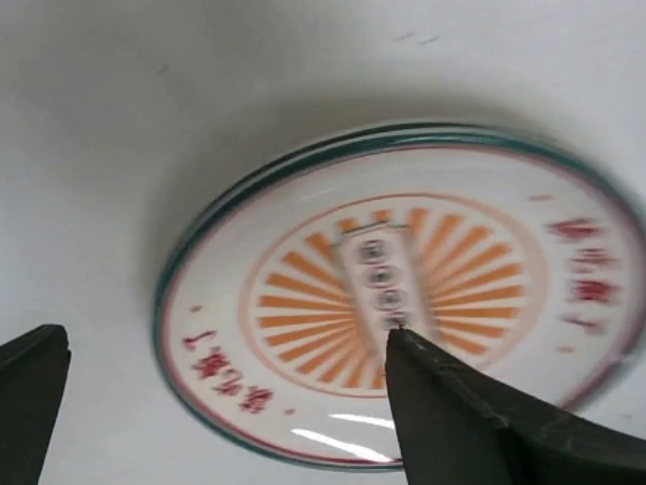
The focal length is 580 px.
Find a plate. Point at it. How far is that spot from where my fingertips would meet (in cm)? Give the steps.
Where the fingertips would meet: at (223, 341), depth ≈ 14.9 cm
Plate: at (482, 240), depth ≈ 24.0 cm
Forward = object depth - fingertip depth = 24.0 - 14.9 = 9.1 cm
Right of the fingertips ≈ 10.5 cm
Down from the fingertips ≈ -3.2 cm
Distance = √(forward² + right² + down²) = √(9.1² + 10.5² + (-3.2)²) = 14.3 cm
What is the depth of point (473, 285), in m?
0.256
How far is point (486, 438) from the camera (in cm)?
8.4
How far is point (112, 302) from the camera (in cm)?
26.7
